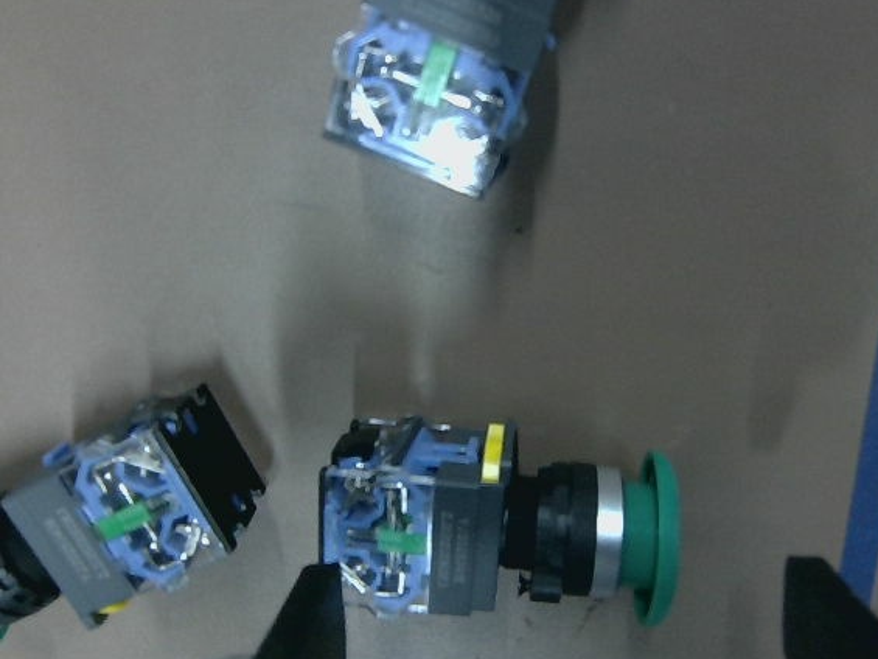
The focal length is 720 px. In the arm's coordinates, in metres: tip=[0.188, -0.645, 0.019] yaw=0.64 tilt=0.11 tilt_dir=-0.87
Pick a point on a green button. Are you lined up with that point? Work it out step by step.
Green button: at (498, 526)
Going straight down, the gripper lands at: (557, 576)
Error right in the image ≈ -0.013 m
Error up in the image ≈ 0.012 m
Image right, in the arm's axes = (cos(yaw), sin(yaw)) = (cos(0.64), sin(0.64)) = (0.802, 0.597)
Image up, in the arm's axes = (-sin(yaw), cos(yaw)) = (-0.597, 0.802)
Move = error right × image right + error up × image up = -0.013 × (0.802, 0.597) + 0.012 × (-0.597, 0.802) = (-0.018, 0.002) m
Target = tip + move = (0.188, -0.645) + (-0.018, 0.002) = (0.170, -0.643) m
Distance to move = √((-0.018)² + 0.002²) = 0.018 m
Lined up (within 0.02 m)? 0.018 < 0.02, so yes
